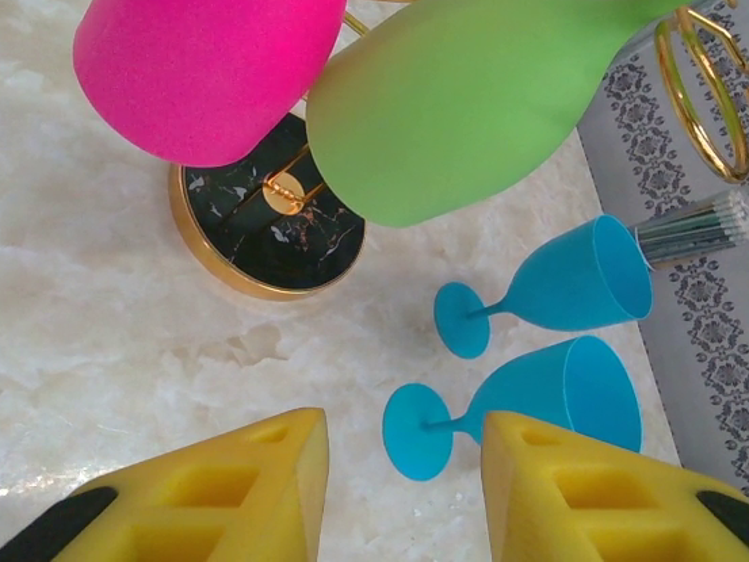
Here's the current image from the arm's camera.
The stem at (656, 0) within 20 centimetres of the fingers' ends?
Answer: yes
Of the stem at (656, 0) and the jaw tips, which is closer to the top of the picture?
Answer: the stem at (656, 0)
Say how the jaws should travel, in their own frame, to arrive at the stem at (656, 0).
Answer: 6.6 centimetres to the right / 6.8 centimetres up / 8.6 centimetres forward
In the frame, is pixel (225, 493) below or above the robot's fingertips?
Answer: below
